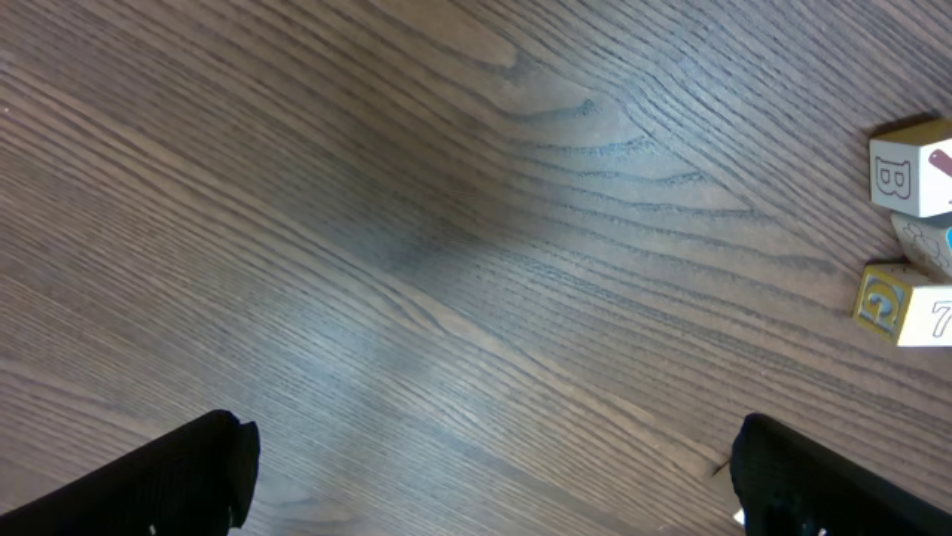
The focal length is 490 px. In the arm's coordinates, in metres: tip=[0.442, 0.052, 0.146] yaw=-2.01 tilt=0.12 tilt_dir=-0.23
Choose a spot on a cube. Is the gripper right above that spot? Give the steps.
Cube: at (911, 154)
Where the gripper would land: (484, 233)
Gap right in the image ≈ 0.172 m
Gap up in the image ≈ 0.044 m
Image right, in the arm's axes = (cos(yaw), sin(yaw)) = (cos(-2.01), sin(-2.01)) = (-0.425, -0.905)
Image up, in the arm's axes = (-sin(yaw), cos(yaw)) = (0.905, -0.425)
Move = gap right × image right + gap up × image up = 0.172 × (-0.425, -0.905) + 0.044 × (0.905, -0.425) = (-0.033, -0.174) m
New position = tip + move = (0.442, 0.052) + (-0.033, -0.174) = (0.409, -0.122) m
Length of the move = √((-0.033)² + (-0.174)²) = 0.177 m
Lined up (within 0.02 m)? 0.177 ≥ 0.02, so no
